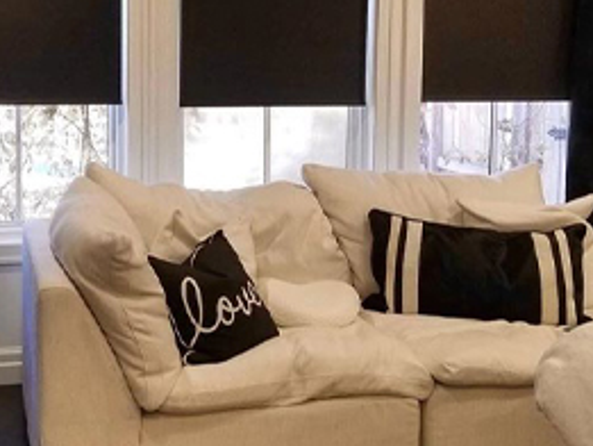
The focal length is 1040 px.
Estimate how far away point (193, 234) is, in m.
3.547
